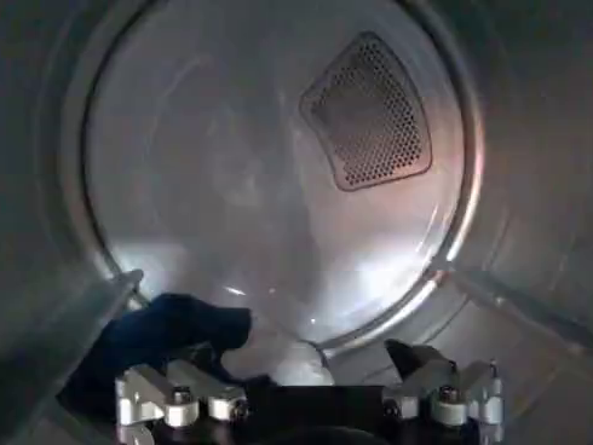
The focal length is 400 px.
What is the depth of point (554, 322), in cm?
3.4
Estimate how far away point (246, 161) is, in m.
0.050
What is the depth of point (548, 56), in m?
0.036
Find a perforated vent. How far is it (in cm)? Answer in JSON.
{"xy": [368, 116], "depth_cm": 4.9}
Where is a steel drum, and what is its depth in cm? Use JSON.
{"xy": [253, 181], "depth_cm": 5.1}
